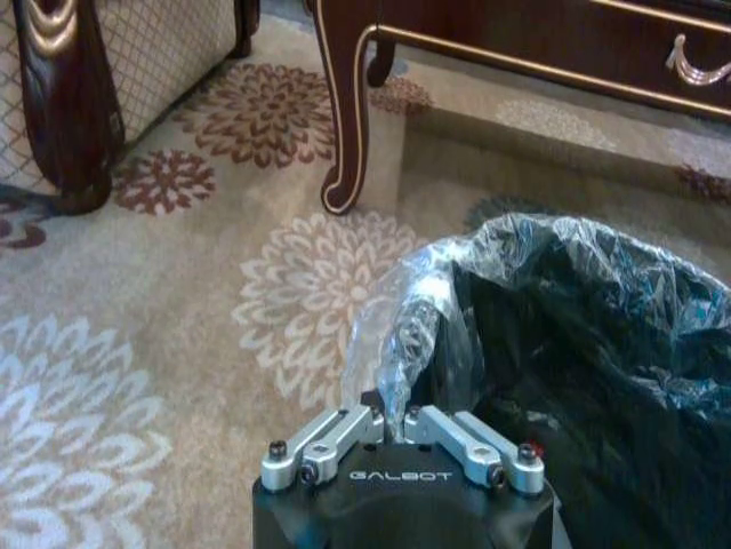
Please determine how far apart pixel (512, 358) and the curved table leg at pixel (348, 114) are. around 584 millimetres
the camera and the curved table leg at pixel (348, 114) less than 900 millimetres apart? yes
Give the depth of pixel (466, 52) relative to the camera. around 657 millimetres
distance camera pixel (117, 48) around 728 millimetres
